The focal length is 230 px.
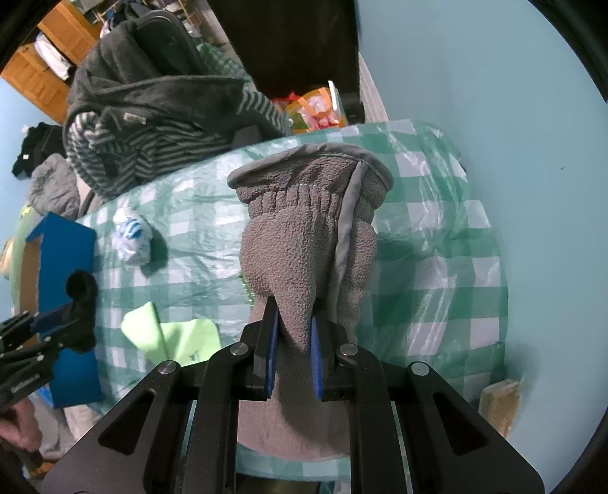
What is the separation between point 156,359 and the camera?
8.74 inches

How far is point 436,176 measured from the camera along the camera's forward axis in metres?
0.205

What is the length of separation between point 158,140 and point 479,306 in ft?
2.090

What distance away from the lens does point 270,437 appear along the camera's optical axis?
0.321 ft

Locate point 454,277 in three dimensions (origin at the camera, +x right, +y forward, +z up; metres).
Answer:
(0.147, 0.177, -0.028)

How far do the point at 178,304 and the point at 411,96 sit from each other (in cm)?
53.4

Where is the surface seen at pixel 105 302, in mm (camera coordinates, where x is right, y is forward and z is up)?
(-291, 269, -86)

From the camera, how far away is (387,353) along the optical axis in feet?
0.583

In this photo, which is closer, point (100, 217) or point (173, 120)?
point (100, 217)

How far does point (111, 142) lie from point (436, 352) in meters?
0.676

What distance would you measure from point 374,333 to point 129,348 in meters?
0.305

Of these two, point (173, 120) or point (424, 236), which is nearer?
point (424, 236)

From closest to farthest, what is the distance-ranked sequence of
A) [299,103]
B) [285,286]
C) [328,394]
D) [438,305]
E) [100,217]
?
[328,394], [285,286], [438,305], [100,217], [299,103]

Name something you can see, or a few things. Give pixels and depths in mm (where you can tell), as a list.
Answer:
- grey fleece mitten [304,243]: 109 mm
- teal wall [494,113]

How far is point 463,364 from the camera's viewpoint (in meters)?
0.155

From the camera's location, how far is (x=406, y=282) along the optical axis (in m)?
0.190

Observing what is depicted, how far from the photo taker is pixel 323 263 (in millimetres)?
118

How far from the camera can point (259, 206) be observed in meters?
0.125
